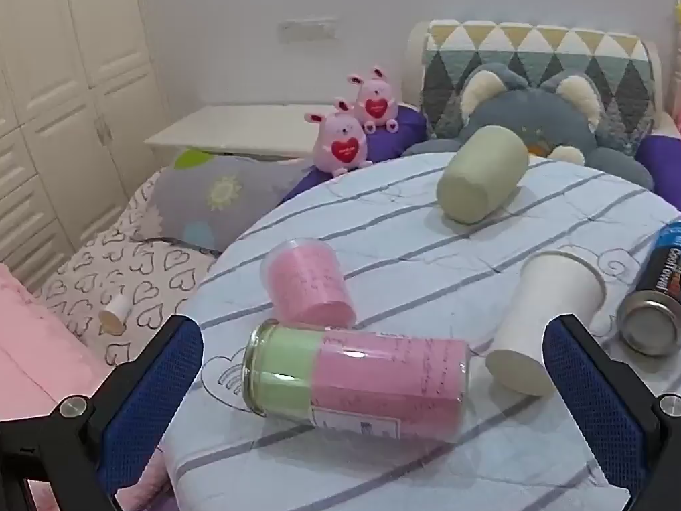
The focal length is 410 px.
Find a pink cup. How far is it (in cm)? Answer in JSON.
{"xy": [303, 274], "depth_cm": 30.8}
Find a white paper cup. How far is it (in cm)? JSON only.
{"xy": [559, 283], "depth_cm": 26.0}
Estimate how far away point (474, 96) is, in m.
1.015
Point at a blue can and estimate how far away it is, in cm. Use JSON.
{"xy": [655, 313], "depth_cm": 23.5}
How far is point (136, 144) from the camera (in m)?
1.829
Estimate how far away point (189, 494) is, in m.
0.199
